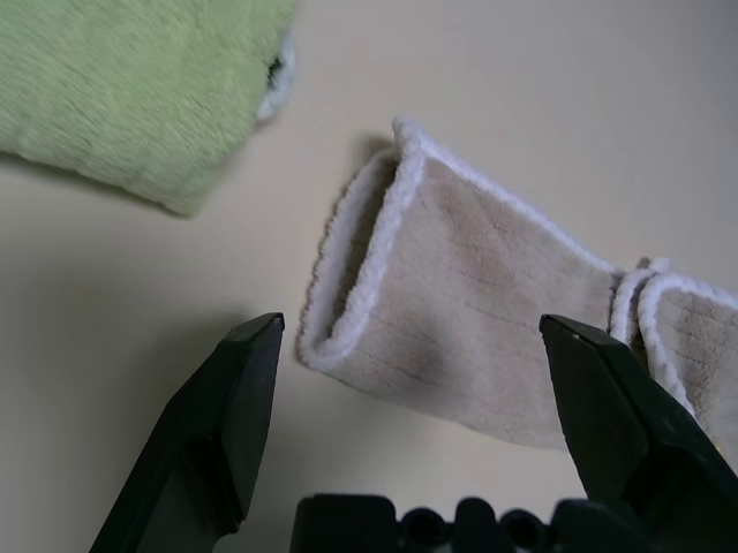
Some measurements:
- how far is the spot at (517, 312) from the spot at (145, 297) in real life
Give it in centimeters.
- 16.4 cm
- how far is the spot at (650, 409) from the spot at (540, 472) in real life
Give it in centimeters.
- 15.4 cm
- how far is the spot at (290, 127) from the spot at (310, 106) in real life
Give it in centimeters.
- 1.8 cm
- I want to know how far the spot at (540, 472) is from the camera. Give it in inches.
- 8.4 in
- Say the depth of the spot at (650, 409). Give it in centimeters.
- 7.8 cm
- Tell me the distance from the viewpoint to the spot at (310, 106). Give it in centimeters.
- 20.3 cm
